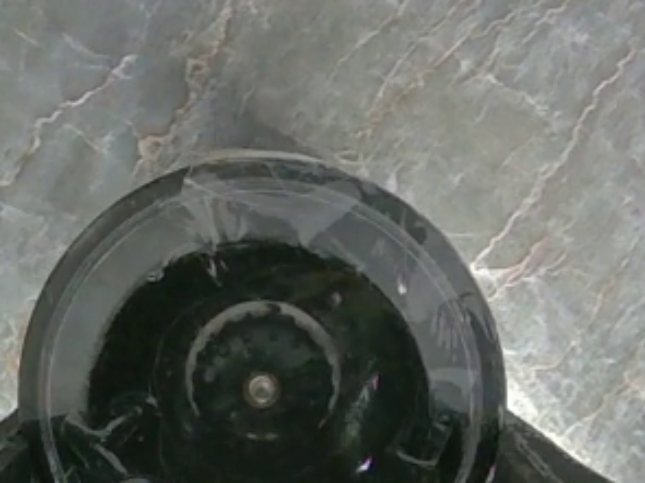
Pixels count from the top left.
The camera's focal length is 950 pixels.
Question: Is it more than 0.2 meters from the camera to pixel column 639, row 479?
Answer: Yes

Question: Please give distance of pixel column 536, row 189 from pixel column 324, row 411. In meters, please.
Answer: Roughly 0.146 meters

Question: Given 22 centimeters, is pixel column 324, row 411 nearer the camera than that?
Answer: Yes

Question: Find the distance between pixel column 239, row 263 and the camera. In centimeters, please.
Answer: Roughly 12.5 centimeters

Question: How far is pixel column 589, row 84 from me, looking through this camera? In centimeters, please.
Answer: Roughly 25.3 centimeters

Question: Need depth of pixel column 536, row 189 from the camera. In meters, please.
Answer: Roughly 0.254 meters

